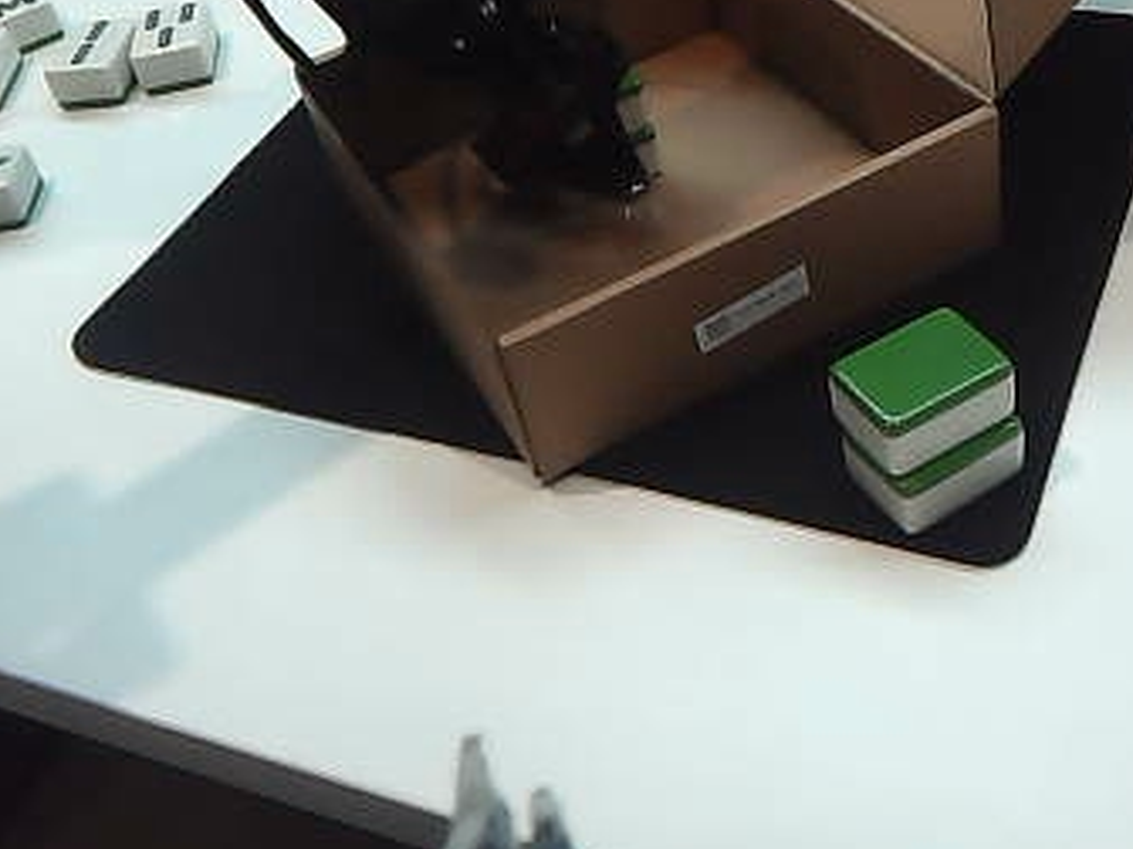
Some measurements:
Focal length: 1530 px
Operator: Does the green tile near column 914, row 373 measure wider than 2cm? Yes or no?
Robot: yes
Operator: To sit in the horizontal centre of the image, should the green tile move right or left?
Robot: left
